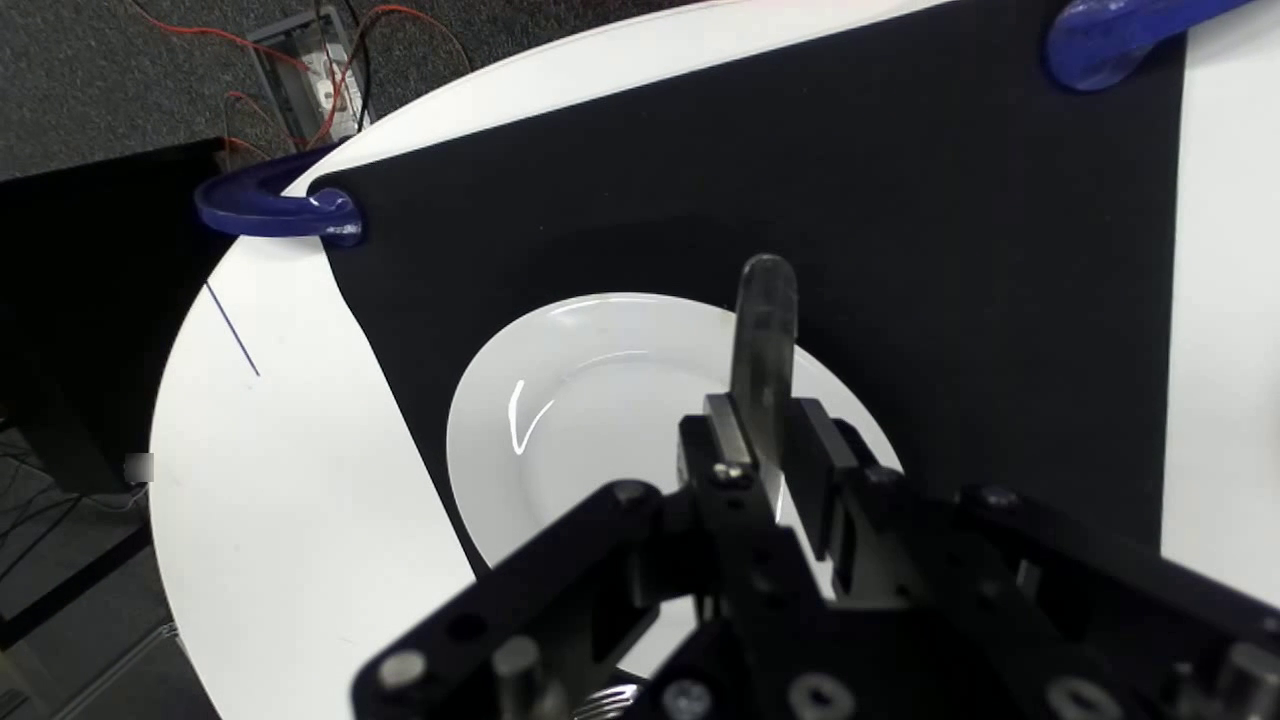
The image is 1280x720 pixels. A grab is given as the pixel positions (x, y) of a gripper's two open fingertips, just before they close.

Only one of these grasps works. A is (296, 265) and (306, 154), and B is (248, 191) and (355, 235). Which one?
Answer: A

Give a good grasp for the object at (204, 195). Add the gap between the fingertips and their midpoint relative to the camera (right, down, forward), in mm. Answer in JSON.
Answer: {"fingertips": [[266, 175], [289, 239]], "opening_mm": 34, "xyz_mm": [-184, -79, 358]}

